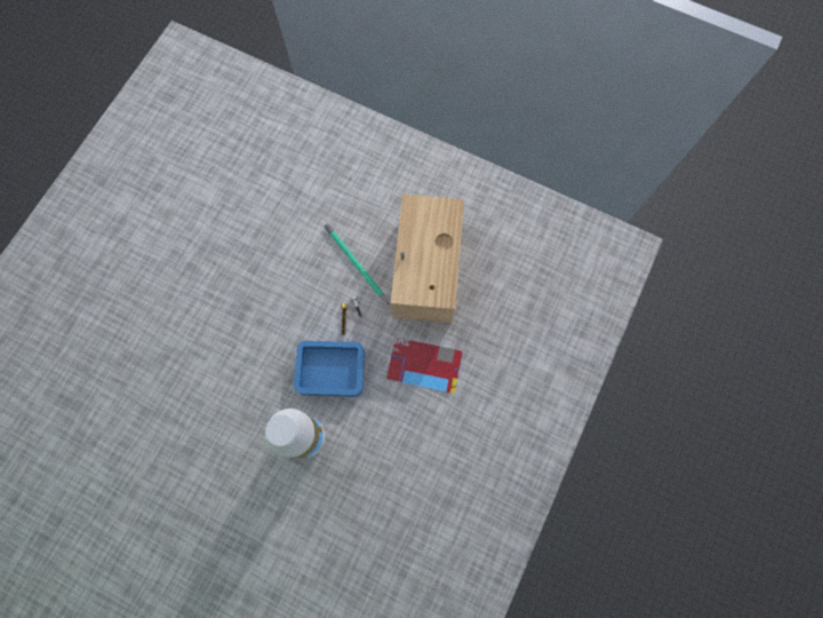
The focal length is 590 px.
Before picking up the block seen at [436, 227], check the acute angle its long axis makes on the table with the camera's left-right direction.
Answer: 84 deg
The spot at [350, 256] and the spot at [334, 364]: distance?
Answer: 14.0 cm
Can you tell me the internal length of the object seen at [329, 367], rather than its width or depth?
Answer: 6.8 cm
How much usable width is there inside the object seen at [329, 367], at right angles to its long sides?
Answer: 5.1 cm
